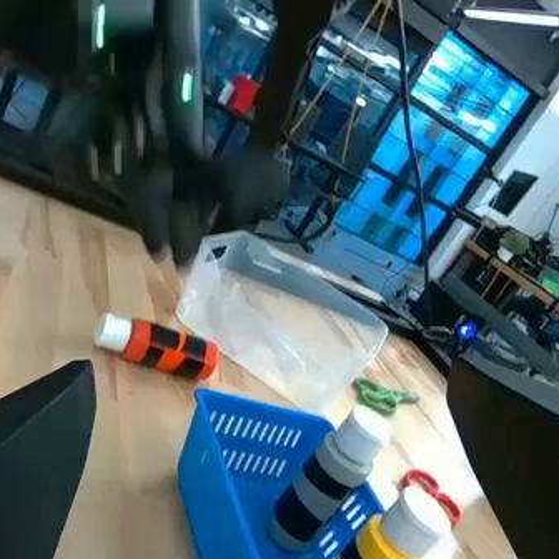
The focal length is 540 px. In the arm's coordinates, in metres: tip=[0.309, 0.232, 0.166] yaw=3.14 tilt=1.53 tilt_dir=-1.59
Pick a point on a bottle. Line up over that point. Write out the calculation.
Bottle: pixel (335, 471)
Going straight down, the gripper lands: below the image
Gap right in the image ~ 0.108 m
Gap up in the image ~ 0.154 m
Image right, in the arm's axes = (cos(yaw), sin(yaw)) = (cos(3.14), sin(3.14)) = (-1.000, 0.002)
Image up, in the arm's axes = (-sin(yaw), cos(yaw)) = (-0.002, -1.000)
Move = gap right * image right + gap up * image up = 0.108 * (-1.000, 0.002) + 0.154 * (-0.002, -1.000) = (-0.108, -0.154) m
New position = tip + move = (0.309, 0.232) + (-0.108, -0.154) = (0.201, 0.078) m
Length of the move = sqrt((-0.108)**2 + (-0.154)**2) = 0.188 m
Already lined up (within 0.02 m)? 0.188 >= 0.02, so no
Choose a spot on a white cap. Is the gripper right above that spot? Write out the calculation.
White cap: pixel (416, 524)
Going straight down, the gripper lands: below the image
Gap right in the image ~ 0.129 m
Gap up in the image ~ 0.101 m
Image right, in the arm's axes = (cos(yaw), sin(yaw)) = (cos(3.14), sin(3.14)) = (-1.000, 0.002)
Image up, in the arm's axes = (-sin(yaw), cos(yaw)) = (-0.002, -1.000)
Move = gap right * image right + gap up * image up = 0.129 * (-1.000, 0.002) + 0.101 * (-0.002, -1.000) = (-0.129, -0.101) m
New position = tip + move = (0.309, 0.232) + (-0.129, -0.101) = (0.180, 0.131) m
Length of the move = sqrt((-0.129)**2 + (-0.101)**2) = 0.164 m
Lined up (within 0.02 m)? 0.164 >= 0.02, so no
